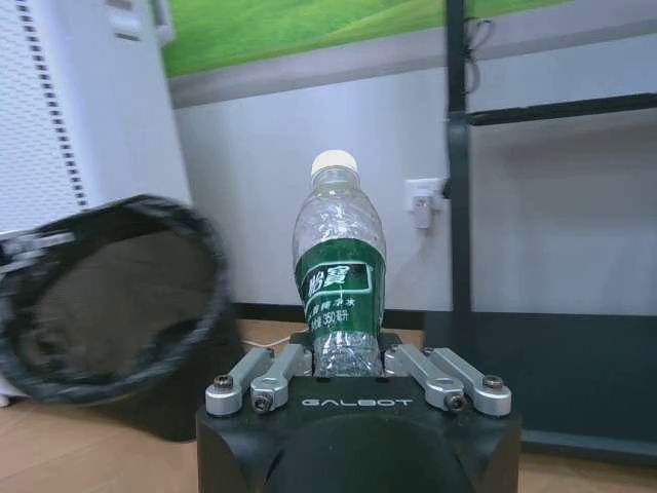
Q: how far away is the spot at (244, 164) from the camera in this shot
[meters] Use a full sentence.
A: The camera is separated from the spot at (244, 164) by 1.177 metres.
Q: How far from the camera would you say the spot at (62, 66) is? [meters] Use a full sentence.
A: Looking through the camera, the spot at (62, 66) is about 0.656 metres away.
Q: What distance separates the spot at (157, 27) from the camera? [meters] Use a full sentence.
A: From the viewpoint of this photo, the spot at (157, 27) is 1.106 metres away.
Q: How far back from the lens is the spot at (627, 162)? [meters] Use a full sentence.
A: The distance between the lens and the spot at (627, 162) is 0.879 metres.
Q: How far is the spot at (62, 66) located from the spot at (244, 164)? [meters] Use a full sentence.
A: The spot at (62, 66) and the spot at (244, 164) sit about 0.561 metres from each other.
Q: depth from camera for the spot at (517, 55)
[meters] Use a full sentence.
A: The distance from the camera to the spot at (517, 55) is 0.879 metres.
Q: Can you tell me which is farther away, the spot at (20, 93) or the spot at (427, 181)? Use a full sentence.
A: Of the pair the spot at (20, 93) and the spot at (427, 181), the one farther out is the spot at (427, 181).
